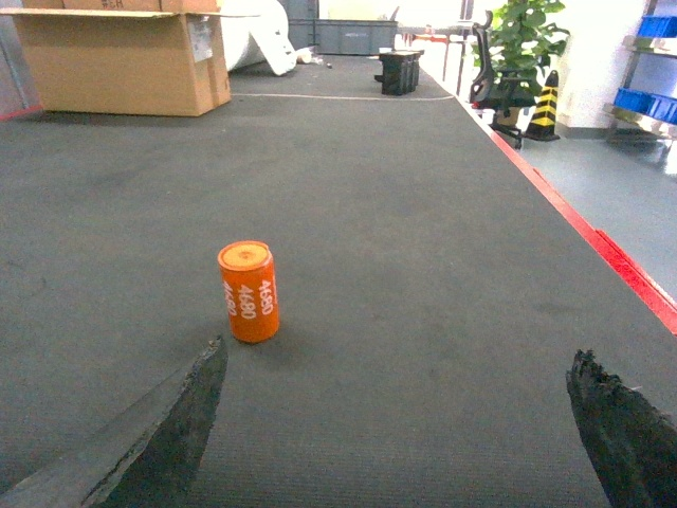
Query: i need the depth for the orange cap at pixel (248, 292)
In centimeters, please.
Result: 35.4 centimeters
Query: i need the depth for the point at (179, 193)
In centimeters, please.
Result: 69.6 centimeters
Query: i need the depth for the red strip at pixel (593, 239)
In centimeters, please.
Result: 58.2 centimeters
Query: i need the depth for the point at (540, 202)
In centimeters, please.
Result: 69.4 centimeters
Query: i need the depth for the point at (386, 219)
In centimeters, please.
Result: 62.1 centimeters
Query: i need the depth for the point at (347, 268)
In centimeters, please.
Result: 49.9 centimeters
